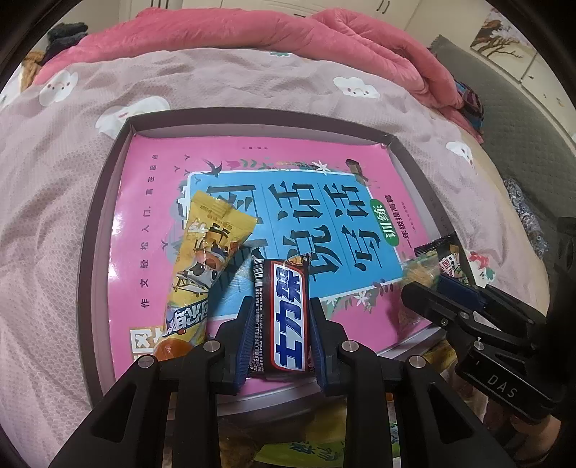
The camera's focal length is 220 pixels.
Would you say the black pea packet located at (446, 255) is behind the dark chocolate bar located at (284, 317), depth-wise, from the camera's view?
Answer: yes
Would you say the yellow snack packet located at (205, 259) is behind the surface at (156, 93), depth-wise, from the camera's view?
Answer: no
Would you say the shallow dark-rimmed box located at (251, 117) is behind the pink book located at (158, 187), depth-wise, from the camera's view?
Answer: yes
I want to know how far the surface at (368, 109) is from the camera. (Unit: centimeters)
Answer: Around 28.2 cm.
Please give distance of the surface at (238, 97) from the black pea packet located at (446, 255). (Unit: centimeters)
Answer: It's about 28.8 cm.
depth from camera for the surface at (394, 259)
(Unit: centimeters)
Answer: The camera is 17.7 cm from the surface at (394, 259).
